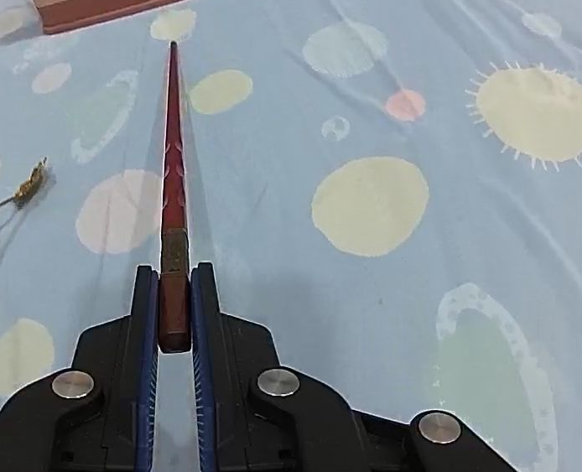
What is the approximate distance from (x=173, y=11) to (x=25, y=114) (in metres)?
0.12

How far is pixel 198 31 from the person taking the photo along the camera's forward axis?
0.30 metres

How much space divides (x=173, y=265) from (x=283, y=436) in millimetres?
64

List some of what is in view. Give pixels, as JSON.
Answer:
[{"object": "dark red chopstick", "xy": [171, 162]}]

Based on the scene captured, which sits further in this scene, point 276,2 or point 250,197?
point 276,2

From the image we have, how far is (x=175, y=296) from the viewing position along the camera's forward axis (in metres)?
0.12

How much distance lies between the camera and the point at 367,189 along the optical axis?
20.4 centimetres

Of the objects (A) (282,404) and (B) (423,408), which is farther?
(B) (423,408)

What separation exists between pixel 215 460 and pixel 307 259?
0.401ft

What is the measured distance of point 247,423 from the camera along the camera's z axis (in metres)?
0.08

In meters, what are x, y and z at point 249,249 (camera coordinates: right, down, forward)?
(-0.016, 0.005, 0.197)

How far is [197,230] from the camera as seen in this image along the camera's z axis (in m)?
0.21

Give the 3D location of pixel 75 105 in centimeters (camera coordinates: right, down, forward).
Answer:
(-12.4, -7.5, 27.6)

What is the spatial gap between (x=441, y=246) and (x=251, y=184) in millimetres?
83

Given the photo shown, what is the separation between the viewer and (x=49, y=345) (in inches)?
7.14

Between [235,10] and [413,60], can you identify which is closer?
[413,60]

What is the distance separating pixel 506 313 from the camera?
16.3cm

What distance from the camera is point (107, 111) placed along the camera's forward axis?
266 millimetres
